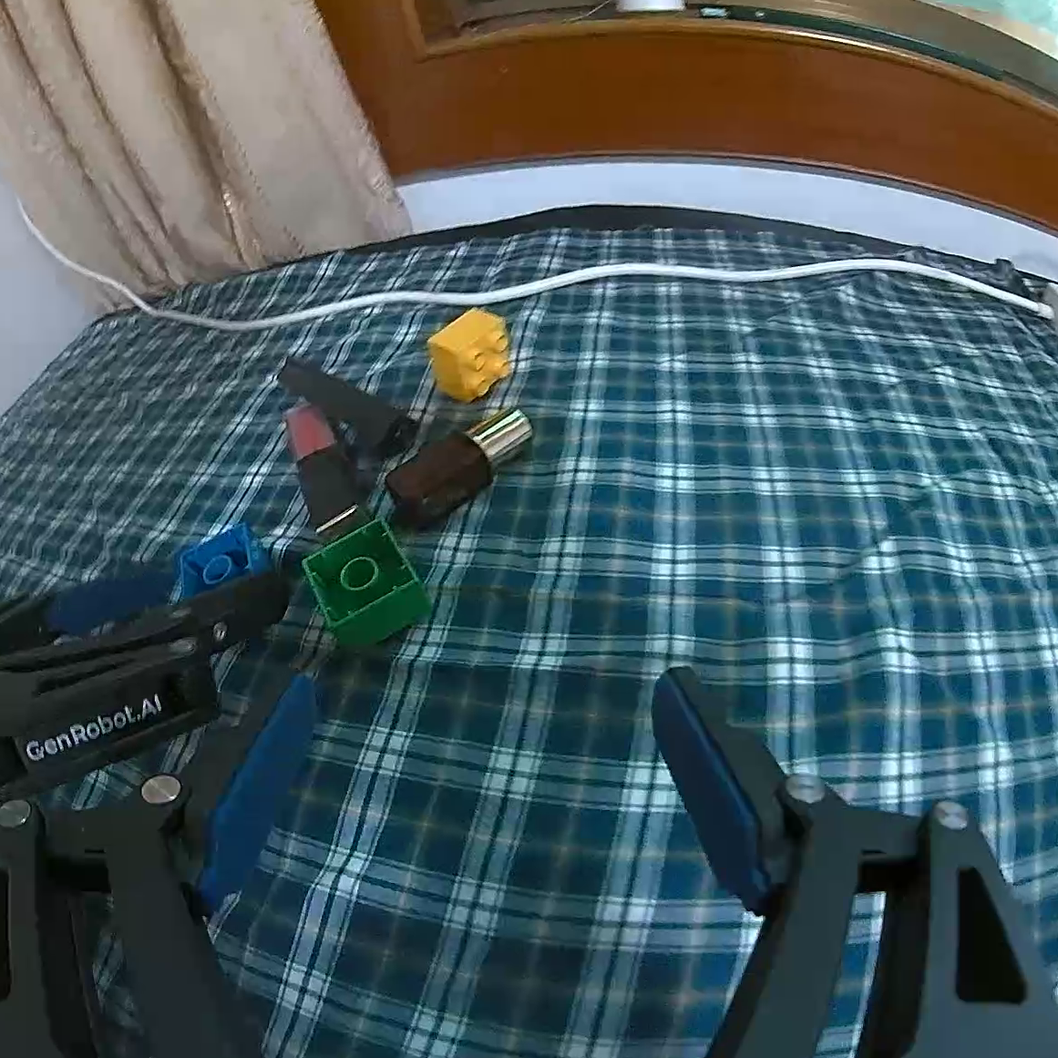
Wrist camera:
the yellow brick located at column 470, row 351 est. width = 4 cm
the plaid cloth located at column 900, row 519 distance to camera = 17 cm
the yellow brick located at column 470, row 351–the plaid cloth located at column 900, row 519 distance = 19 cm
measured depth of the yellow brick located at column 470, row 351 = 24 cm
